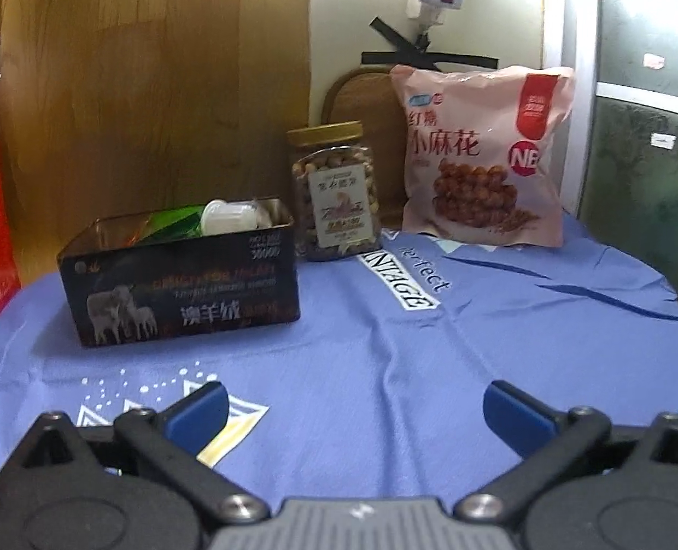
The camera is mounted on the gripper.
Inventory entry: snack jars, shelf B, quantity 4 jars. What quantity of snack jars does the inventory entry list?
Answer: The entry lists 4 jars.
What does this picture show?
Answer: A robot gripper faces a table covered with a blue cloth, on which stand a dark open box, a clear jar with a gold lid and a pink snack bag.
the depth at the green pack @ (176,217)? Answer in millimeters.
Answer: About 388 mm.
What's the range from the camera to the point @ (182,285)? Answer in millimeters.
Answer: Approximately 311 mm.
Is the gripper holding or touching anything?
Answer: No, its jaws are open with nothing between them.
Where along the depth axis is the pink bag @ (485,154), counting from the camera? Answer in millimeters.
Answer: About 449 mm.
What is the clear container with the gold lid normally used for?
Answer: It is normally used for storing food such as nuts or snacks.
